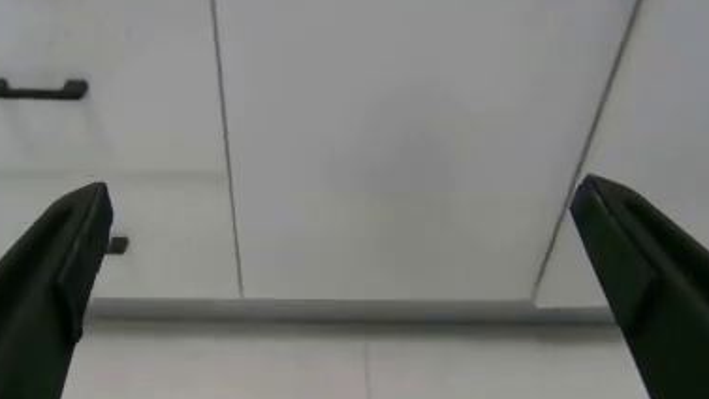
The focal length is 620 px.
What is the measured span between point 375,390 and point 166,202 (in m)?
0.367

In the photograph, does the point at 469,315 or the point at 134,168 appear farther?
the point at 469,315

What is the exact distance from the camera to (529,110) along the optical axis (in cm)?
64.9

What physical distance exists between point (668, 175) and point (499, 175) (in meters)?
0.179

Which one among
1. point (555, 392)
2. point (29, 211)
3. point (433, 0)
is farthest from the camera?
point (555, 392)

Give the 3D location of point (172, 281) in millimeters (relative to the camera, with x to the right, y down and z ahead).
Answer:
(-233, 104, 760)

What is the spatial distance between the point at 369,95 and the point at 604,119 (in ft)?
0.786

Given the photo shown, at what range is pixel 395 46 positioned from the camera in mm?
591

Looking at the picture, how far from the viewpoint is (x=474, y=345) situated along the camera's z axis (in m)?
0.874

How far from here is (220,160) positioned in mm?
657

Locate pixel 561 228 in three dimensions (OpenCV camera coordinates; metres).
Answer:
(0.239, 0.035, 0.738)

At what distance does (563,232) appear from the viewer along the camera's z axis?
739mm

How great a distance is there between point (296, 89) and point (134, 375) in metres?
0.457

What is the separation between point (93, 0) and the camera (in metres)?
0.549

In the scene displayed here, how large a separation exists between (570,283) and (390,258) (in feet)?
0.783

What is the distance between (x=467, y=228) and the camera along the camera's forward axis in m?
0.738

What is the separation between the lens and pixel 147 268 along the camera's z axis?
74.6cm

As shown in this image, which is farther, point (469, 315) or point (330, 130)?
point (469, 315)

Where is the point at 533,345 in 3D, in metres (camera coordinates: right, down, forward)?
(0.250, 0.207, 0.877)

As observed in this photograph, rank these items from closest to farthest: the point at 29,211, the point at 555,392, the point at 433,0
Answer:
the point at 433,0, the point at 29,211, the point at 555,392

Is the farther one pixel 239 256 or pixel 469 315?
pixel 469 315

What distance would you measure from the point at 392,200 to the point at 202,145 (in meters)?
0.218

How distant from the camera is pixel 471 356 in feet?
2.808
